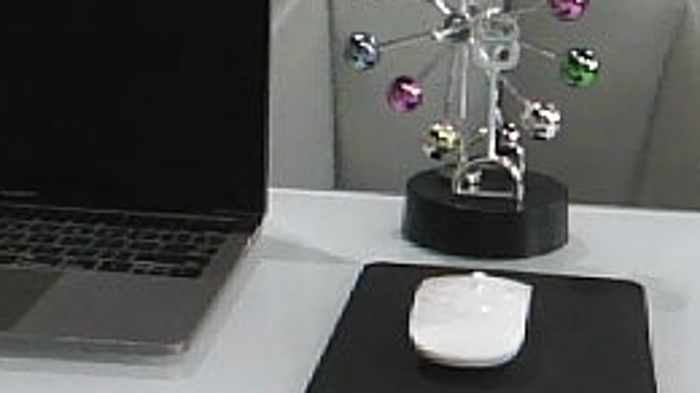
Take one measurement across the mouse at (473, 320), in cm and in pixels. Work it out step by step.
Real size ~ 5.6 cm
Edge pixels: (410, 320), (526, 320)
Size in the image = 526 - 410 = 116 px
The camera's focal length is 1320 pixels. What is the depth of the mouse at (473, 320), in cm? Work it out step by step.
Distance from the camera = focal length * real size / size in the image = 1320 * 5.6 / 116 = 63.7 cm
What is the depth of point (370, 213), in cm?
85.5
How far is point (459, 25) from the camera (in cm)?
77.4
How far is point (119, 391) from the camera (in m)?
0.599
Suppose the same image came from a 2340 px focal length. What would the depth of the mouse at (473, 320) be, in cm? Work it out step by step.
Distance from the camera = focal length * real size / size in the image = 2340 * 5.6 / 116 = 113.0 cm
